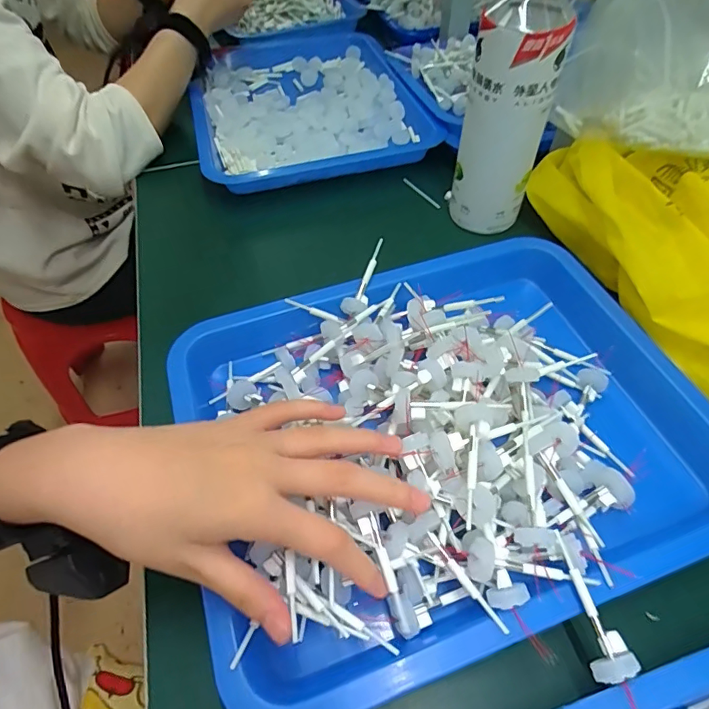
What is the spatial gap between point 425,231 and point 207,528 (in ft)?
1.363

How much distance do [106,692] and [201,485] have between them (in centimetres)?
30.3

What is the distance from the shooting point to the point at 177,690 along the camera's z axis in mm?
260

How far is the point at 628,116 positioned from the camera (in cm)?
41.5

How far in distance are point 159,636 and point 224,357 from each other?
186 millimetres

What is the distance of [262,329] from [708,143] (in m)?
0.354

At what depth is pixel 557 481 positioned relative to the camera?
28.0cm

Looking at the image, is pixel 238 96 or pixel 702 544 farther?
pixel 238 96

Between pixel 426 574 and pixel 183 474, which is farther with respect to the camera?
pixel 426 574

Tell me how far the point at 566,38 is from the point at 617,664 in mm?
385

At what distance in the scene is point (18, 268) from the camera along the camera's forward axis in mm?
678

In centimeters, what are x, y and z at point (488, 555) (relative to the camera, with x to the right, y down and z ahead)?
(6.8, 10.1, 24.5)

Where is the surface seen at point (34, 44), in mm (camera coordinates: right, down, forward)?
(-303, -293, 458)

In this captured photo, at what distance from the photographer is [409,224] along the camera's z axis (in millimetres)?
536

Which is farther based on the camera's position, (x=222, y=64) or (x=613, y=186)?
(x=222, y=64)

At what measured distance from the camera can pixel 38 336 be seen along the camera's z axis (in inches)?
35.18

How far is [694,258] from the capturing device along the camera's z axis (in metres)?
0.333

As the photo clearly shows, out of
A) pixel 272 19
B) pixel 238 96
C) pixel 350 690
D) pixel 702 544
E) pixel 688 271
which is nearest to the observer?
pixel 350 690

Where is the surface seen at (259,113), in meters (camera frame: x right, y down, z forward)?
(-0.112, -0.285, 0.571)

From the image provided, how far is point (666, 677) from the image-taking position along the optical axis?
229 mm

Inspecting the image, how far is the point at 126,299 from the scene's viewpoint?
815 mm

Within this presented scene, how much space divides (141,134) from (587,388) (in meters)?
0.500

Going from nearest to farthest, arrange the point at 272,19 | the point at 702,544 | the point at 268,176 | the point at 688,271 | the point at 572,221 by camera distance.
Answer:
the point at 702,544, the point at 688,271, the point at 572,221, the point at 268,176, the point at 272,19
